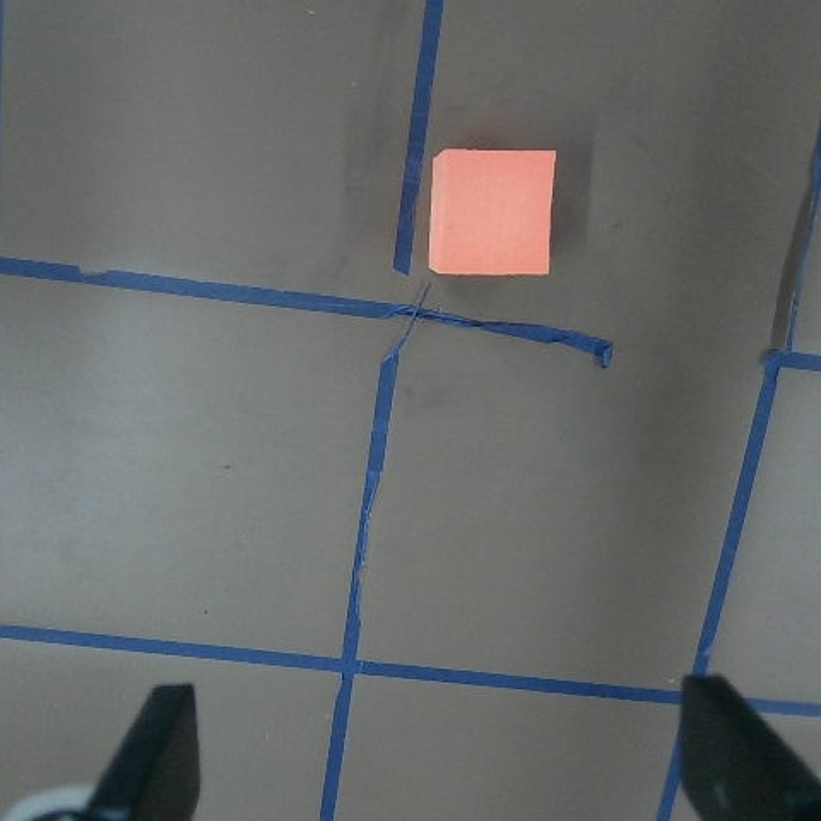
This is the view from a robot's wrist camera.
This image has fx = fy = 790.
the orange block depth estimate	16.2 inches
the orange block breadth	2.5 inches
